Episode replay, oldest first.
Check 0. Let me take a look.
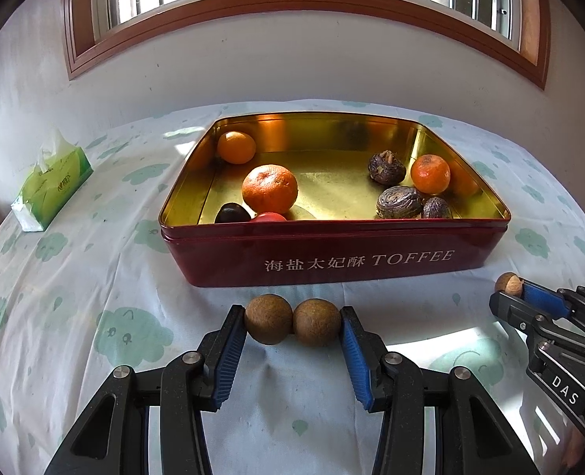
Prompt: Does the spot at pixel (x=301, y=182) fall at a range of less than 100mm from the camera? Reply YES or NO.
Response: NO.

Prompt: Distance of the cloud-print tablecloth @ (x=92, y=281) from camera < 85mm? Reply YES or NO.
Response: NO.

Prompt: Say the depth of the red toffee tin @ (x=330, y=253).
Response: 128mm.

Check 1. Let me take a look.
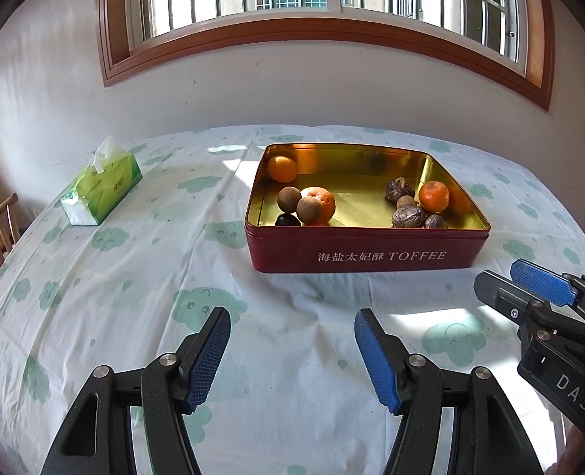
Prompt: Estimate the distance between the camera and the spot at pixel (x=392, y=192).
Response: 282mm.

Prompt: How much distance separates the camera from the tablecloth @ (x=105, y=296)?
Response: 190mm.

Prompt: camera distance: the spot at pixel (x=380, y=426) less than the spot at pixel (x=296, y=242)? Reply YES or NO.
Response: YES.

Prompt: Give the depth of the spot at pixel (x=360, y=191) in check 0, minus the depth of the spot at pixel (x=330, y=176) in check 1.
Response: -118mm.

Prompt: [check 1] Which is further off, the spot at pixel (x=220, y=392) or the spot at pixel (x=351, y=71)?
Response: The spot at pixel (x=351, y=71).

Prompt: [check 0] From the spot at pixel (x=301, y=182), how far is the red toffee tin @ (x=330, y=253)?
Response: 116mm.

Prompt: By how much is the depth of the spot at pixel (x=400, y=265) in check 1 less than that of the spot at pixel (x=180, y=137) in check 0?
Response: 127mm.

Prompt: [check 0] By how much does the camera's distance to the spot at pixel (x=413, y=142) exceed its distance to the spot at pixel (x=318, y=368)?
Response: 140mm.

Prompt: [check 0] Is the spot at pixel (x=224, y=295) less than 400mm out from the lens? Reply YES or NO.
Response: YES.

